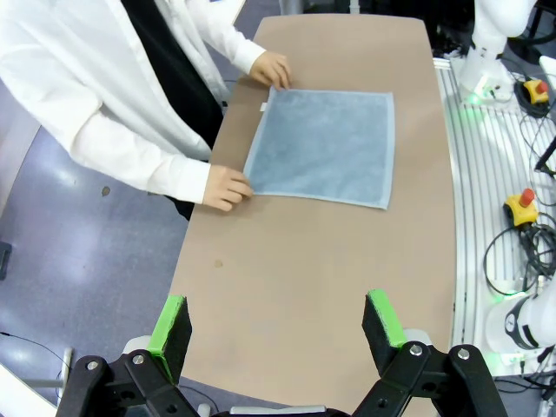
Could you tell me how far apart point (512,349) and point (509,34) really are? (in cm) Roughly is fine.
81
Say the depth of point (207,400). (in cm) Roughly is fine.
136
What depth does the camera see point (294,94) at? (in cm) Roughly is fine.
83
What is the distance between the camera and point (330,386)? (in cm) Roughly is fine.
53
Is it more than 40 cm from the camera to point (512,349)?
yes
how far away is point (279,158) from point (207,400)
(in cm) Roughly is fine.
128
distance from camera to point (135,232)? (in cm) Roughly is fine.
184
